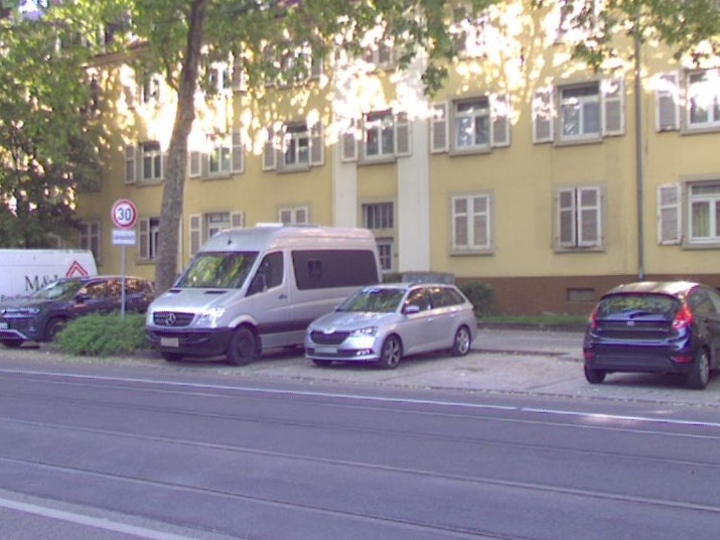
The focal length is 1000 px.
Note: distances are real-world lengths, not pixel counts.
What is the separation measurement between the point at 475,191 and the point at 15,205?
2194 centimetres

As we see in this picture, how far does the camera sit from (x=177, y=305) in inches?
719

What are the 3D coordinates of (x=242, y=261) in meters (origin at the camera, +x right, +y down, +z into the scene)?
(-2.52, -0.18, 21.12)

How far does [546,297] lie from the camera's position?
29219 mm

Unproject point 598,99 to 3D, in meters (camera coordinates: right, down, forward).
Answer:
(6.57, -4.61, 28.57)

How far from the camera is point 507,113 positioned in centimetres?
2991

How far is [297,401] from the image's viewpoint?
39.9 ft

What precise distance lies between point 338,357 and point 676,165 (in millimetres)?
13861

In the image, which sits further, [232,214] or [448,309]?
[232,214]

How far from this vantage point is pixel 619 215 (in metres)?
28.2

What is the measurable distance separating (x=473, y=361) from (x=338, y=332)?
306 cm

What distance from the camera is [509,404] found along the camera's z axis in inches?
483

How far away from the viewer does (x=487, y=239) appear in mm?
30296

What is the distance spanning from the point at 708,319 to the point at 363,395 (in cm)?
507

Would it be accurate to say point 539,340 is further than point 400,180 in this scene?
No

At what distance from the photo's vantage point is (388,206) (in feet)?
106

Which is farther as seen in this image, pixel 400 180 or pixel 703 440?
pixel 400 180

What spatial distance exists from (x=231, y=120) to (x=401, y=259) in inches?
344

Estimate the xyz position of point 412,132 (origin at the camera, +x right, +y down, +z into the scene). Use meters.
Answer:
(1.60, -4.17, 31.63)

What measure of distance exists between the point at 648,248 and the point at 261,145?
13904mm

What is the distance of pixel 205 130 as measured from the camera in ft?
120

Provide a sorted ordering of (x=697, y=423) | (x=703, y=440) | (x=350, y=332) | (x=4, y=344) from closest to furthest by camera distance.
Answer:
1. (x=703, y=440)
2. (x=697, y=423)
3. (x=350, y=332)
4. (x=4, y=344)

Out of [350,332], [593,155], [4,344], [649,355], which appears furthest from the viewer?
[593,155]
